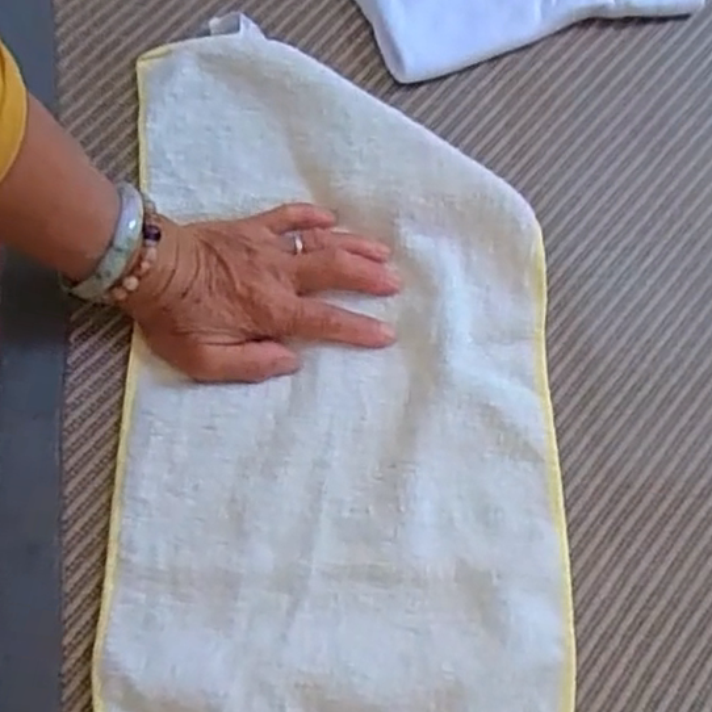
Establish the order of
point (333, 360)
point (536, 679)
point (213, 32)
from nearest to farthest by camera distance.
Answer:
point (536, 679)
point (333, 360)
point (213, 32)

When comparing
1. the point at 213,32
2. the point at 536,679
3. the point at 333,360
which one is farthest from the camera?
the point at 213,32

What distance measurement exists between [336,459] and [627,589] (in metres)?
0.18

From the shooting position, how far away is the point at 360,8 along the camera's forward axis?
23.26 inches

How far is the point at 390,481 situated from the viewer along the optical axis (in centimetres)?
49.4

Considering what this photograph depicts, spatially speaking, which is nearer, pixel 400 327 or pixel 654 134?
pixel 400 327

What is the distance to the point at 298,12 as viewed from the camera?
0.59 meters

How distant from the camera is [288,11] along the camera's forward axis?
1.947ft

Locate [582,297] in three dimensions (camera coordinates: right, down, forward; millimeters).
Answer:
(145, -38, 549)

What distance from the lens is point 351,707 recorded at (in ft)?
1.49

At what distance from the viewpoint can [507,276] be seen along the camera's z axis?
1.769 ft

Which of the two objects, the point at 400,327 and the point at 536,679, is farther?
the point at 400,327

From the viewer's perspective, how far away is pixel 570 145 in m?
0.58

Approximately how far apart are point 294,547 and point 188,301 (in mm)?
153

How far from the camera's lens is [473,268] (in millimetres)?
540

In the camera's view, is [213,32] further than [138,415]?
Yes

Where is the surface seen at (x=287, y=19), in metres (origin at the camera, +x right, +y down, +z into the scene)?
(-0.049, -0.238, 0.592)

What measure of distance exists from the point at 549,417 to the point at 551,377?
2.6cm

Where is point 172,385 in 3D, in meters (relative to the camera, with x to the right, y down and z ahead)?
(-0.108, 0.017, 0.504)

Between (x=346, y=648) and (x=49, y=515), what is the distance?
0.591ft

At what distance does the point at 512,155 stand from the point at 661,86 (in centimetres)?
12.2

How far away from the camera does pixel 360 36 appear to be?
59.1cm

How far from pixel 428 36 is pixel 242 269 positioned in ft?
0.72
